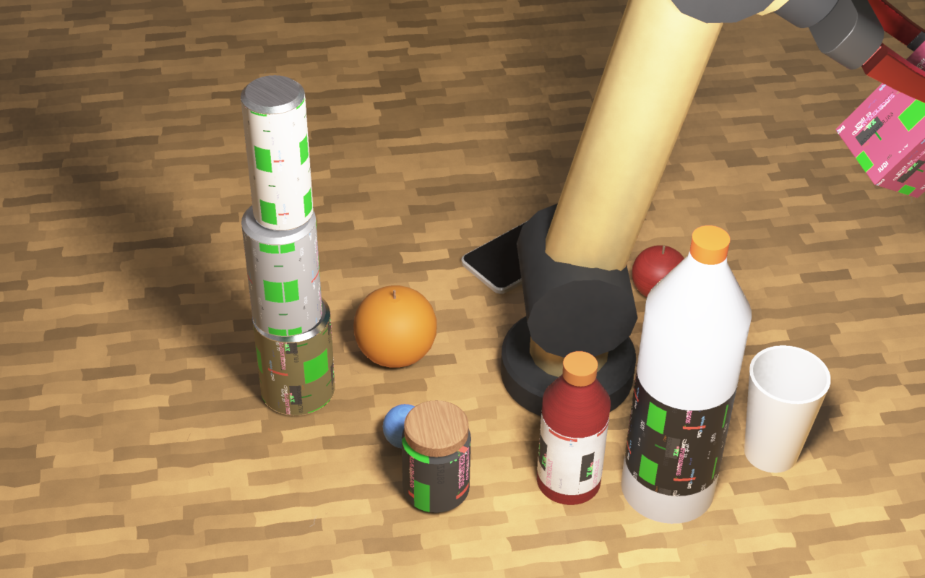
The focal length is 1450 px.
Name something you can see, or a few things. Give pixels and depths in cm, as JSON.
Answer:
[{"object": "bottle", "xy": [573, 433], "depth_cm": 128.4}]

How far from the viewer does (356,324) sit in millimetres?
1449

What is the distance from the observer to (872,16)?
45.34 inches

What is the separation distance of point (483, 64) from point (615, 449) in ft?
2.173

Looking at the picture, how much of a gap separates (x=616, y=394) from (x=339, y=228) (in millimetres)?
399

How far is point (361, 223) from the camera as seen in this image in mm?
1643

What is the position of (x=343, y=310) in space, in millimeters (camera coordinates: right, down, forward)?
(-126, 23, 1539)

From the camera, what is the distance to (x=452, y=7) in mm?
1977

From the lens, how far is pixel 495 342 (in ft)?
4.947

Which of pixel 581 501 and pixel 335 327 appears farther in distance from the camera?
pixel 335 327

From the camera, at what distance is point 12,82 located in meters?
1.835

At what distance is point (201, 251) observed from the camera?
63.19 inches

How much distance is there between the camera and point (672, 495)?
1311 millimetres

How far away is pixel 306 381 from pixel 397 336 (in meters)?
0.102

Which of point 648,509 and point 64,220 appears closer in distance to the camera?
point 648,509

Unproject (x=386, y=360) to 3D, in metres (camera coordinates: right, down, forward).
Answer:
(-0.076, 0.071, 1.442)

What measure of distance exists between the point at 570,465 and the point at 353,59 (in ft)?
2.520

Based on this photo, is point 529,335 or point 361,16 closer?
point 529,335
